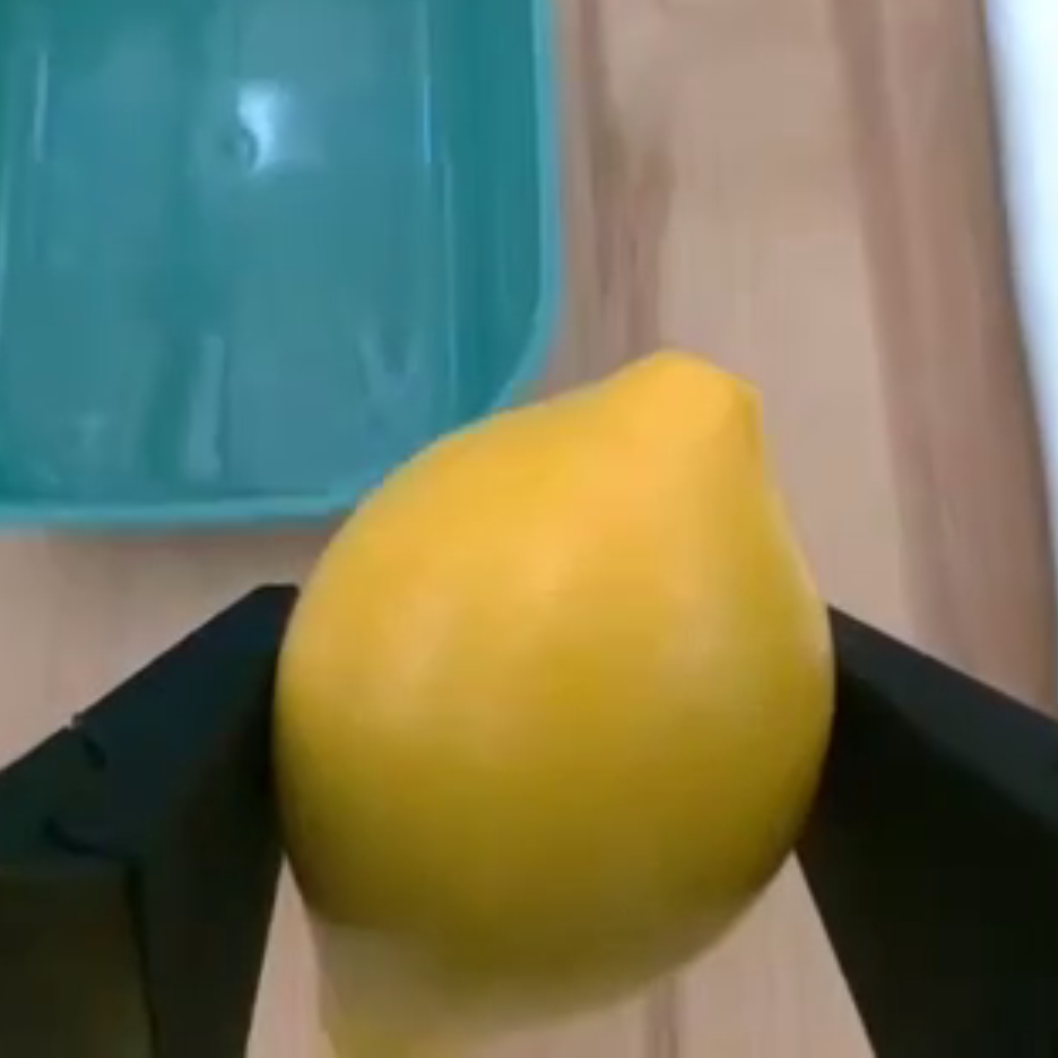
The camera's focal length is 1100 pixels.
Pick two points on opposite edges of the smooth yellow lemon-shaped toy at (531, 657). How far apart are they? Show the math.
Real size ≈ 3.8 cm
Edge pixels: (467, 433), (626, 991)
Size in the image = sqrt((626 - 467)^2 + (991 - 433)^2) = 580 px
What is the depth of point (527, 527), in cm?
6.7
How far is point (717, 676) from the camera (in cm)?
6.6
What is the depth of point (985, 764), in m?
0.07
